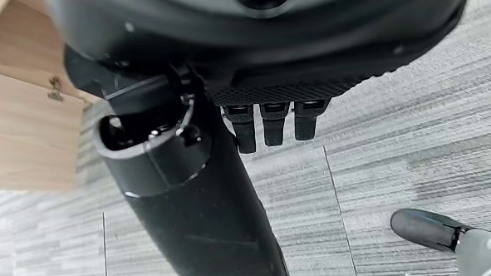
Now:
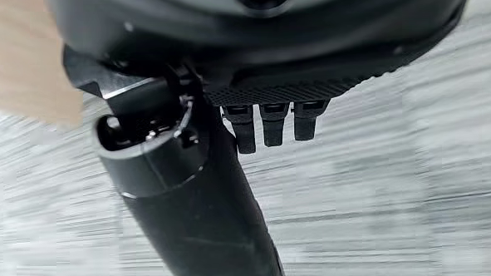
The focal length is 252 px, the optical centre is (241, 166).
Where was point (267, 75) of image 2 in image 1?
on the gripper
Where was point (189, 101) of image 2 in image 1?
on the gripper
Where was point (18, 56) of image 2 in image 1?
[15, 144]
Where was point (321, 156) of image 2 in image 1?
hidden
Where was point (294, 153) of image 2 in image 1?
hidden
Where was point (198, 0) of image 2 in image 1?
on the gripper
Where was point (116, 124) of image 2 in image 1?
on the gripper
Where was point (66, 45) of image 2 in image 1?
on the gripper
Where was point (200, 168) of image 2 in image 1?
on the gripper
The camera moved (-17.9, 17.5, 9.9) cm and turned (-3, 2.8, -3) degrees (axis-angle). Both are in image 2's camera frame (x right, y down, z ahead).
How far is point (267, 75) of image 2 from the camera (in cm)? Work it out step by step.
Same point in image 1: it moves with the camera, so can't triangulate
Depth ~ 5.9 cm
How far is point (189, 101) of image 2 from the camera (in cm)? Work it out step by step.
Same point in image 1: it moves with the camera, so can't triangulate
Depth ~ 6.3 cm
